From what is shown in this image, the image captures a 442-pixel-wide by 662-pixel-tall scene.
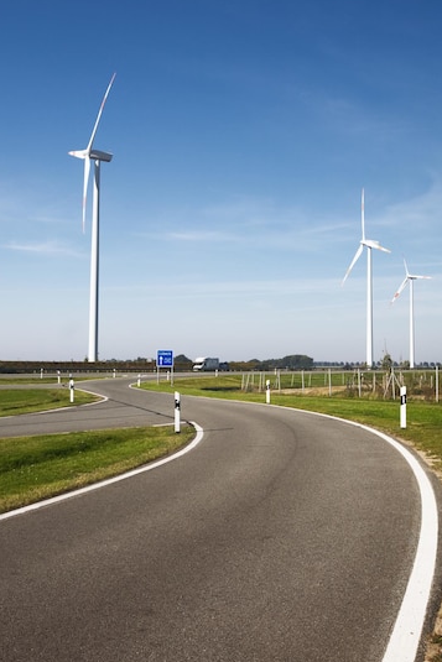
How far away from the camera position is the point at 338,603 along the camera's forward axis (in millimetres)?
4731

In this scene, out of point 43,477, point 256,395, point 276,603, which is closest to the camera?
point 276,603

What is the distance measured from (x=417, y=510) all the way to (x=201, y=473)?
3.86 metres

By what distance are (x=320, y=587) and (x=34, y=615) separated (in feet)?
7.24

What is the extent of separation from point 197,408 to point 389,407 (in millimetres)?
7623

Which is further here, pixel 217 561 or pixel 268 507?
pixel 268 507

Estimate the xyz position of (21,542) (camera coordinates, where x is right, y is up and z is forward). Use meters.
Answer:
(-2.04, -2.17, 6.41)

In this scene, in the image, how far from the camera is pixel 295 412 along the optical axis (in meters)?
23.1

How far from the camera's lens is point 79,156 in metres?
77.6

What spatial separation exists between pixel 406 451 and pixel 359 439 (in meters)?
1.81

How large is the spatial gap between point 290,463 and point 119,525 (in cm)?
489

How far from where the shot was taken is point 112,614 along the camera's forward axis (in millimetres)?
4512

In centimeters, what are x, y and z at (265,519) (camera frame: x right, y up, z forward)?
(52, -219, 733)

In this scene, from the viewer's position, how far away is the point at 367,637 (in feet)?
13.6

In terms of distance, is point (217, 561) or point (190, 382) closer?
point (217, 561)

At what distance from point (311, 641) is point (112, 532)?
3239 mm

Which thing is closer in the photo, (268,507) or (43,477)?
(268,507)

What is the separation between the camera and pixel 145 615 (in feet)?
14.7

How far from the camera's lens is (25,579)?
5.25m

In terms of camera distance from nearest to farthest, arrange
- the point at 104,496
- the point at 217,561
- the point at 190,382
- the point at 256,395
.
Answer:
the point at 217,561, the point at 104,496, the point at 256,395, the point at 190,382

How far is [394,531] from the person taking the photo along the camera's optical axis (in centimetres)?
680

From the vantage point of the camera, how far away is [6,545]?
6.33 meters

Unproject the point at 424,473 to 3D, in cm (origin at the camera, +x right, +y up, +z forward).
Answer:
(332, -233, 1035)
